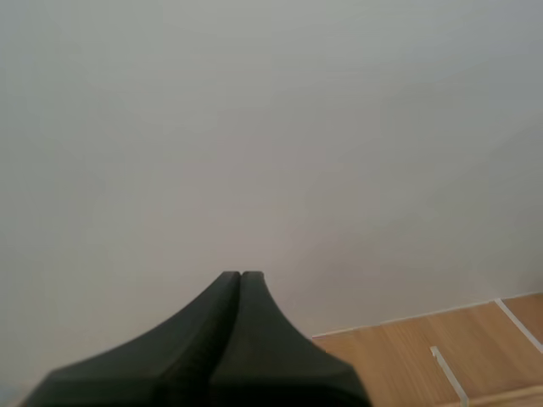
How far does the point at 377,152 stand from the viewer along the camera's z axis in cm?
35.3

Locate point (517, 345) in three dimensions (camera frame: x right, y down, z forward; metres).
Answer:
(0.389, 0.232, 0.530)

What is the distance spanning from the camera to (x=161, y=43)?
0.839 ft

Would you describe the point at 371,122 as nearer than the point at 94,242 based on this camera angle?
Yes

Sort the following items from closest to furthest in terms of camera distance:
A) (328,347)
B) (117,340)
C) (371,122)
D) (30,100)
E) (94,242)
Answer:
(30,100), (371,122), (94,242), (117,340), (328,347)

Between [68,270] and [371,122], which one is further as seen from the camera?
[68,270]

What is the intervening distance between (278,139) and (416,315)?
44.1cm

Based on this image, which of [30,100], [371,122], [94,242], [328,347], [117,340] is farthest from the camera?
[328,347]

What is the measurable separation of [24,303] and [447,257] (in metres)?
0.575

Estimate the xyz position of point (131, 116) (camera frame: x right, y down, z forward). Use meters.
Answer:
(-0.127, -0.075, 0.286)

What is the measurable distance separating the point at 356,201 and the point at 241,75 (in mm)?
198

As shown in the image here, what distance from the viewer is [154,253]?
1.271 ft

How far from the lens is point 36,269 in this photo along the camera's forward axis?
37.1 centimetres

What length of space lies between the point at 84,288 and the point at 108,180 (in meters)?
0.170

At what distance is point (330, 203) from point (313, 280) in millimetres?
138

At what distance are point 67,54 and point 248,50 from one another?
0.454ft

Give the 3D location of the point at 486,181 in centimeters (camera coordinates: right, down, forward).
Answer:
(26.1, -2.6, 40.9)

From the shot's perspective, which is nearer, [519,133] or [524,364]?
[519,133]

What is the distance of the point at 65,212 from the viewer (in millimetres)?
333

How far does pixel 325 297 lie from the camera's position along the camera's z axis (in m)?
0.498

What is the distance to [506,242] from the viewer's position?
495 millimetres

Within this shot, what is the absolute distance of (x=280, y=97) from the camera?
11.75 inches

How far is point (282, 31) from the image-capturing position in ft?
0.868
